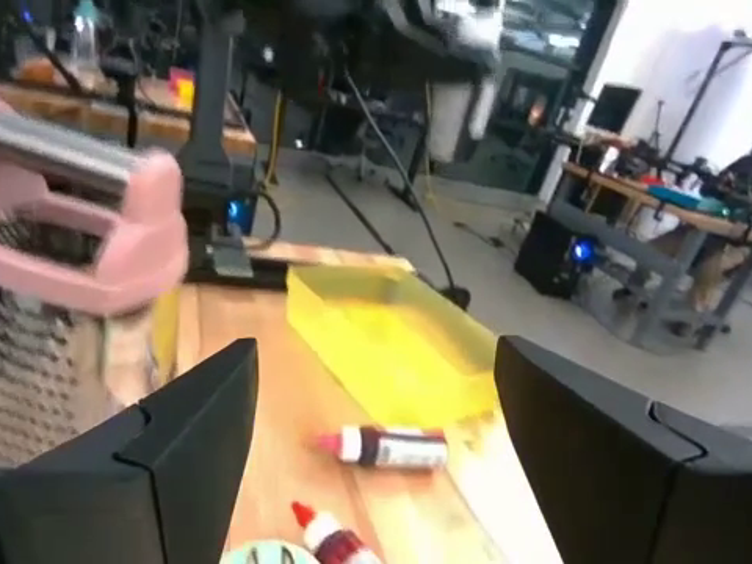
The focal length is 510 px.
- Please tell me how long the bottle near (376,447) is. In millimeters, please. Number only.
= 115
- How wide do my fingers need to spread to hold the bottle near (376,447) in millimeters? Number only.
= 32
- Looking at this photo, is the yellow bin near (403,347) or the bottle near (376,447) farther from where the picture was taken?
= yellow bin
